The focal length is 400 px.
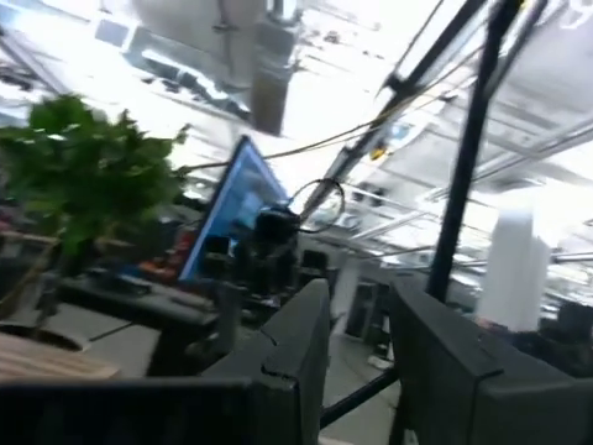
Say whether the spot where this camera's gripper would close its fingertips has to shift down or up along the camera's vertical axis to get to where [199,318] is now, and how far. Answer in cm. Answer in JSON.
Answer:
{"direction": "down", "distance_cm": 25.1}

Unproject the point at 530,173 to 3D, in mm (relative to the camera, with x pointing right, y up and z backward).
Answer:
(2406, 502, -3945)

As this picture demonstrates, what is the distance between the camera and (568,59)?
8.225 feet

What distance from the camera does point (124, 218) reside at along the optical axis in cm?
56.0

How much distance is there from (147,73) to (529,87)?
11.650 ft

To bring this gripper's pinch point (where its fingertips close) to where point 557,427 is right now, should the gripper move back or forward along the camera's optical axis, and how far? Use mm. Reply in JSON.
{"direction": "back", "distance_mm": 69}

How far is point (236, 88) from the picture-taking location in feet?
13.31

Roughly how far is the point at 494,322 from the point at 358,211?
92.90 inches

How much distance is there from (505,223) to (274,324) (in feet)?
14.55

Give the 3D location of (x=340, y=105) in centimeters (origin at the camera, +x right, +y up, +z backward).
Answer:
(41.4, 108.9, -372.8)

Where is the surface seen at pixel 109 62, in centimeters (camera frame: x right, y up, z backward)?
(-189.9, 162.9, -420.0)

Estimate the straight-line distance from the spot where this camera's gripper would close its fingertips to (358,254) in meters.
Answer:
5.46

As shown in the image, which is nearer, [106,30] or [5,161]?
[5,161]

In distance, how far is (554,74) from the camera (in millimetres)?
2675

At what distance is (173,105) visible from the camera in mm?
4624

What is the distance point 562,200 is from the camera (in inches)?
163.01

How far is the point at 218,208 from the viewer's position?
1.10m

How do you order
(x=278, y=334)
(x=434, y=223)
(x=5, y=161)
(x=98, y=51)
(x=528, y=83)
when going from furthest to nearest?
(x=434, y=223), (x=98, y=51), (x=528, y=83), (x=5, y=161), (x=278, y=334)

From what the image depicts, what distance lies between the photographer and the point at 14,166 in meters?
0.52

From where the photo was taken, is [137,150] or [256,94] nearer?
[137,150]

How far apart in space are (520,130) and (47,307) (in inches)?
141.12

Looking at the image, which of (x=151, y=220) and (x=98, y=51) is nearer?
(x=151, y=220)

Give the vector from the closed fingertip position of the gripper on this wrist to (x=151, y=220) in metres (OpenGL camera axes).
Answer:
(-0.226, 0.023, -0.482)

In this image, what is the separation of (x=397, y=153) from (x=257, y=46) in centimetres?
202.0

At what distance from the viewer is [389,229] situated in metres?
5.44

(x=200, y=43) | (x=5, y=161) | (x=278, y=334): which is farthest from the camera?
(x=200, y=43)

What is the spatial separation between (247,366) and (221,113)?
4658mm
